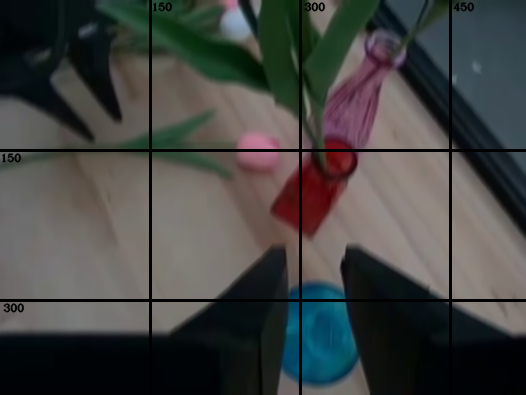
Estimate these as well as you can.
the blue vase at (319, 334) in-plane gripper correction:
Right: 13 mm / down: 115 mm
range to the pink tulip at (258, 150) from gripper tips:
263 mm
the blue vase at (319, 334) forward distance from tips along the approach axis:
100 mm
